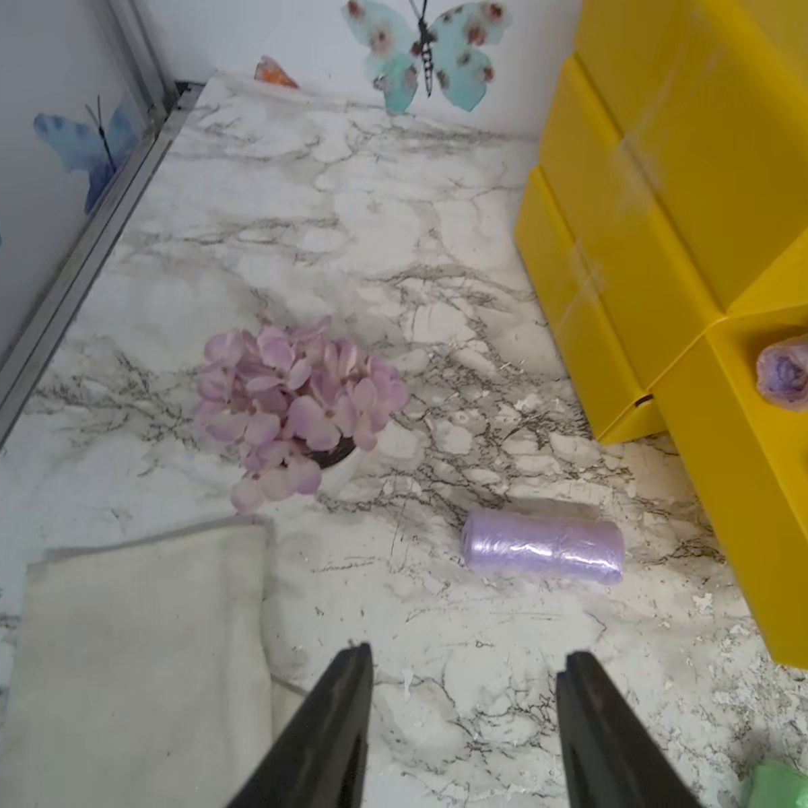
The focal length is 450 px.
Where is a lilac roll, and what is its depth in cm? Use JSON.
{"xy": [509, 543], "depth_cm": 27.7}
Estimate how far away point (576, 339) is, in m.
0.339
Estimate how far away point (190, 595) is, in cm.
25.7
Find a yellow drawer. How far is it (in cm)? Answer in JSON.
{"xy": [760, 456], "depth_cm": 21.3}
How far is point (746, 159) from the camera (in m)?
0.186
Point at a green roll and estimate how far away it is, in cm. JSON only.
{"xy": [773, 781], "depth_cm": 25.5}
